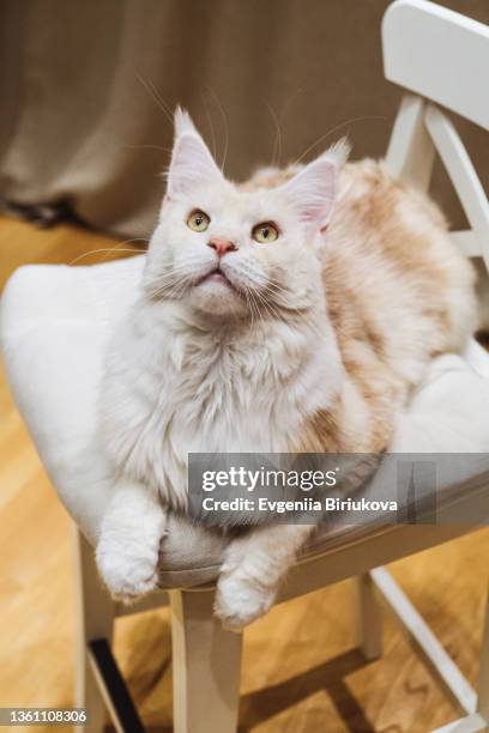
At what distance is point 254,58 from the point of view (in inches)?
74.4

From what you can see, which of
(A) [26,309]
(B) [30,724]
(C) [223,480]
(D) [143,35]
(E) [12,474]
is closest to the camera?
(C) [223,480]

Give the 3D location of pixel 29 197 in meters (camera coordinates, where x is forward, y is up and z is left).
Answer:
(2.26, 0.45, 0.57)

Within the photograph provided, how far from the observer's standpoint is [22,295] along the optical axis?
3.30 ft

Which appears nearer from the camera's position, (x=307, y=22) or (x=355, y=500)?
(x=355, y=500)

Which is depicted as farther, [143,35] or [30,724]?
[143,35]

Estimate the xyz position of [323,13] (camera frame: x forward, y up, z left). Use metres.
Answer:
(1.73, 0.72, -0.16)

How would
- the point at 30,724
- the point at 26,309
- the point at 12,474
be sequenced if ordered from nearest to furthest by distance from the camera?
the point at 26,309 < the point at 30,724 < the point at 12,474

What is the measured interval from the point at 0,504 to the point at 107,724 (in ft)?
1.53

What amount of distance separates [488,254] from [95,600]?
2.32 ft

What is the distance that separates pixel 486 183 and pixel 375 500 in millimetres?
1079

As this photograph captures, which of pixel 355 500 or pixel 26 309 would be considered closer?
pixel 355 500

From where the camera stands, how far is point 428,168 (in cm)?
117

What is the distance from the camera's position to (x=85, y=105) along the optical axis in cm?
215

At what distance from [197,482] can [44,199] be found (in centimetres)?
167

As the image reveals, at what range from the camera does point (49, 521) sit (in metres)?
1.57

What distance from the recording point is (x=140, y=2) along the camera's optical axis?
1.91 metres

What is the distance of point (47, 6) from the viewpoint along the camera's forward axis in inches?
80.8

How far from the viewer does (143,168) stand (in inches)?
84.9

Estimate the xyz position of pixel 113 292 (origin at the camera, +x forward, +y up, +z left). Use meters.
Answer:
(1.03, 0.09, 0.16)

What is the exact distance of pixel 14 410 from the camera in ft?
5.86

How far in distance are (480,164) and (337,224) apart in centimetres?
81

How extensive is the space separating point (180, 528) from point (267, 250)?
0.26 meters
